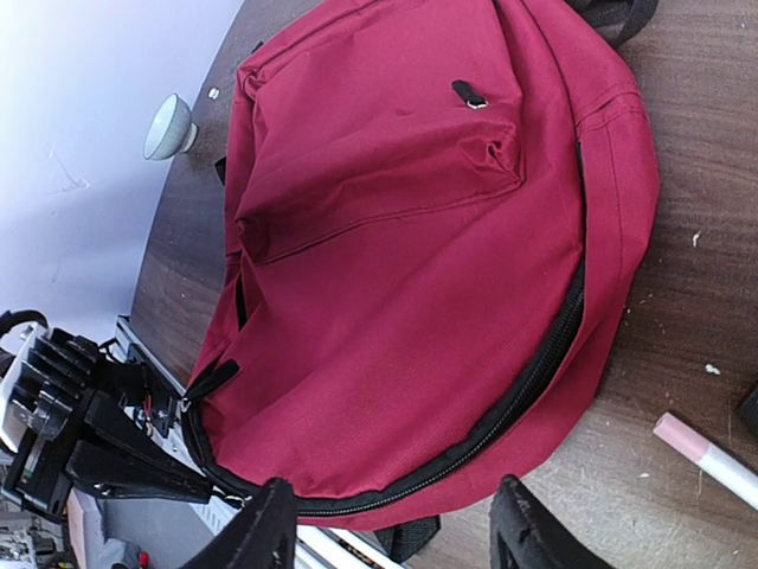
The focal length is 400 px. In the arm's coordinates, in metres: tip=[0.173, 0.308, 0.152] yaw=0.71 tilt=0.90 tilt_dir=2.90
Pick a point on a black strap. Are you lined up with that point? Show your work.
Black strap: at (404, 539)
Going straight down, the gripper lands at: (523, 443)
Offset right in the picture: about -0.092 m
Offset up in the picture: about -0.074 m
Picture right, in the arm's axes = (cos(yaw), sin(yaw)) = (cos(0.71), sin(0.71)) = (0.758, 0.652)
Picture up, in the arm's axes = (-sin(yaw), cos(yaw)) = (-0.652, 0.758)
Move = offset right * picture right + offset up * picture up = -0.092 * (0.758, 0.652) + (-0.074) * (-0.652, 0.758) = (-0.021, -0.116) m
New position = tip + move = (0.173, 0.308) + (-0.021, -0.116) = (0.152, 0.192) m
Length of the move = sqrt((-0.021)^2 + (-0.116)^2) = 0.118 m
Lined up (within 0.02 m)? 0.118 >= 0.02, so no
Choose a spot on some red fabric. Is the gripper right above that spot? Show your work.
Red fabric: at (409, 230)
Going straight down, the gripper lands at: (523, 443)
Offset right in the picture: about -0.051 m
Offset up in the picture: about 0.116 m
Picture right, in the arm's axes = (cos(yaw), sin(yaw)) = (cos(0.71), sin(0.71)) = (0.758, 0.652)
Picture up, in the arm's axes = (-sin(yaw), cos(yaw)) = (-0.652, 0.758)
Move = offset right * picture right + offset up * picture up = -0.051 * (0.758, 0.652) + 0.116 * (-0.652, 0.758) = (-0.114, 0.055) m
New position = tip + move = (0.173, 0.308) + (-0.114, 0.055) = (0.059, 0.363) m
Length of the move = sqrt((-0.114)^2 + 0.055^2) = 0.127 m
Lined up (within 0.02 m)? 0.127 >= 0.02, so no
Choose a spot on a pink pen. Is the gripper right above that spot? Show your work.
Pink pen: at (688, 441)
Going straight down, the gripper lands at: (523, 443)
Offset right in the picture: about 0.081 m
Offset up in the picture: about -0.010 m
Picture right, in the arm's axes = (cos(yaw), sin(yaw)) = (cos(0.71), sin(0.71)) = (0.758, 0.652)
Picture up, in the arm's axes = (-sin(yaw), cos(yaw)) = (-0.652, 0.758)
Move = offset right * picture right + offset up * picture up = 0.081 * (0.758, 0.652) + (-0.010) * (-0.652, 0.758) = (0.068, 0.045) m
New position = tip + move = (0.173, 0.308) + (0.068, 0.045) = (0.241, 0.353) m
Length of the move = sqrt(0.068^2 + 0.045^2) = 0.082 m
Lined up (within 0.02 m)? 0.082 >= 0.02, so no
